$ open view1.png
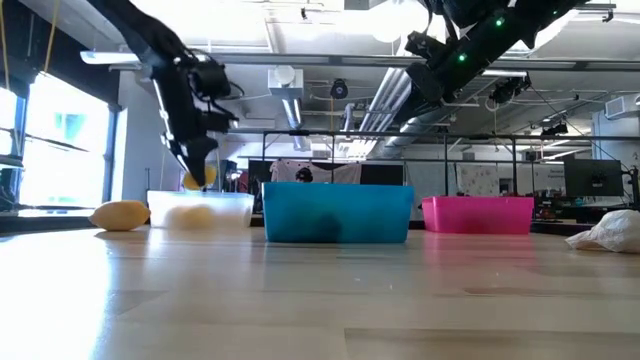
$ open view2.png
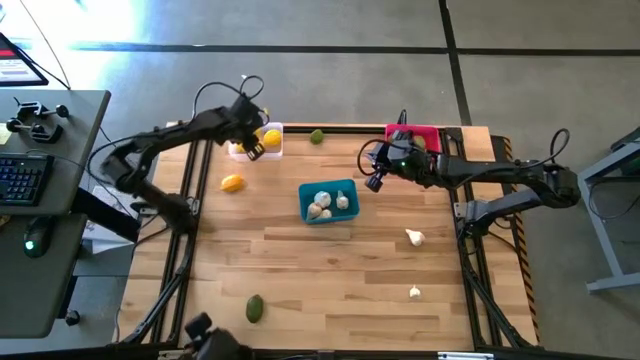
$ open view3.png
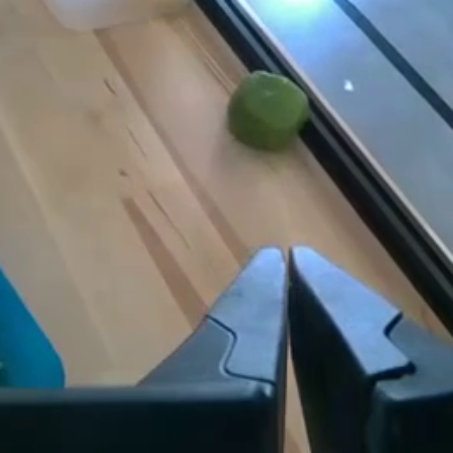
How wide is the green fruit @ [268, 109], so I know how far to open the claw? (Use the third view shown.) 2.0 inches.
